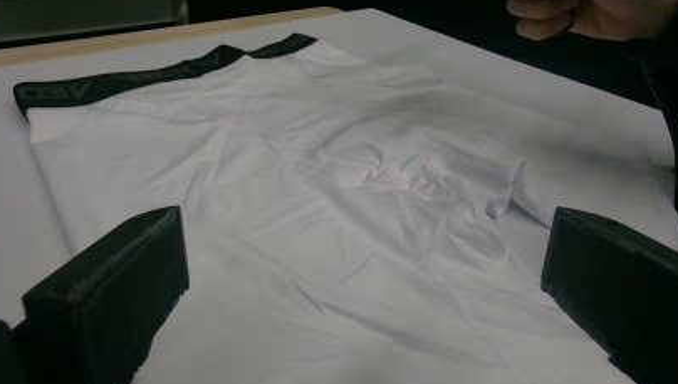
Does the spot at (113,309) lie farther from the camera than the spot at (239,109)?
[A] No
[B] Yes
[A]
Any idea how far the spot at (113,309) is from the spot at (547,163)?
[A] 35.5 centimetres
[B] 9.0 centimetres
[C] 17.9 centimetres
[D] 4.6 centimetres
[A]
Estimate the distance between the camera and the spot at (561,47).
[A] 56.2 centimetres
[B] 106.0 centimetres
[A]
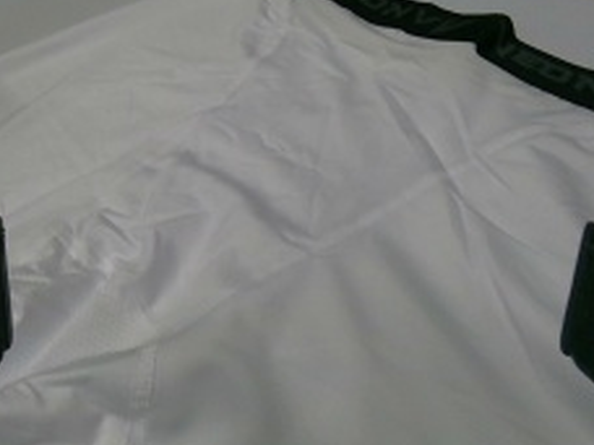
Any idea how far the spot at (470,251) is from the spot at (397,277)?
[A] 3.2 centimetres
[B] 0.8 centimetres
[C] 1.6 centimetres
[A]
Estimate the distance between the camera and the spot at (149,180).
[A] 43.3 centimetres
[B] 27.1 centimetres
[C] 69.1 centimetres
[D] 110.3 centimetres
[B]
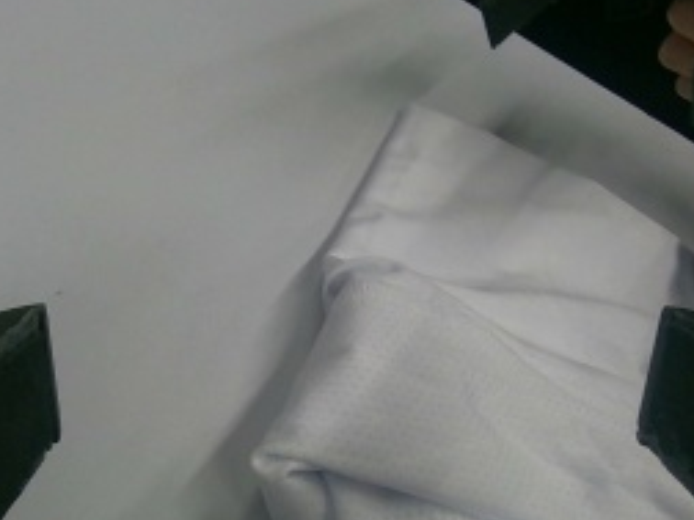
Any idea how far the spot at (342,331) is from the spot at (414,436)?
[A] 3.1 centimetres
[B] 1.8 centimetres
[A]
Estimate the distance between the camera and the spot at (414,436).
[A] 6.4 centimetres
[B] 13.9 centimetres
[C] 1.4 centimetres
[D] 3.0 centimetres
[B]
